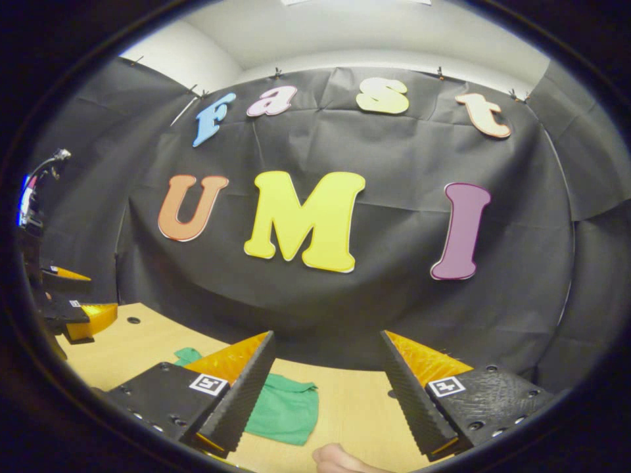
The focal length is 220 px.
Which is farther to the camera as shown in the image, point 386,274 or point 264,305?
point 264,305

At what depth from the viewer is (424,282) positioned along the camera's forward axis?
493 mm

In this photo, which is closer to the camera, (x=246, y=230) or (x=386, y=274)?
(x=386, y=274)

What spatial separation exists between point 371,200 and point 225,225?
46.6cm

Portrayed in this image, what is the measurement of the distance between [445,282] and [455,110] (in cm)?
70.3

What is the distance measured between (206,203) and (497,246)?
965 mm

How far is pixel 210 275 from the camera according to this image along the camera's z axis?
0.630 meters

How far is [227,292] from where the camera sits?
613 mm

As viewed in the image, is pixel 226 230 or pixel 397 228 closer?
pixel 397 228

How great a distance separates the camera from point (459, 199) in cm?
47.4

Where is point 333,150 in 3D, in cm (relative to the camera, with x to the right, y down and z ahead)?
(5.3, -30.6, 60.9)

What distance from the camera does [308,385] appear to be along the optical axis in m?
0.428

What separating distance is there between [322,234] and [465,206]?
41.7 centimetres

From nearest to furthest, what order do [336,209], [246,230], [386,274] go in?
[386,274]
[336,209]
[246,230]

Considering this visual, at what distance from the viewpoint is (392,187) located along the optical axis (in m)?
0.542

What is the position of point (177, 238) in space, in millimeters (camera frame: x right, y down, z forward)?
(-520, 3, 669)

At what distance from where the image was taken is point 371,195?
0.555 m

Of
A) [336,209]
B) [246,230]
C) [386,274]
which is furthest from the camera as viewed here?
[246,230]

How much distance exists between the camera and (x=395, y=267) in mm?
511

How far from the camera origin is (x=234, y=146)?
2.372 feet

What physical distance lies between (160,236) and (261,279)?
501 mm

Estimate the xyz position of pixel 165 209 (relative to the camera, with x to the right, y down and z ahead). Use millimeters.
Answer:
(-621, -132, 701)

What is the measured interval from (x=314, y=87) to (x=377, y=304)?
964 millimetres
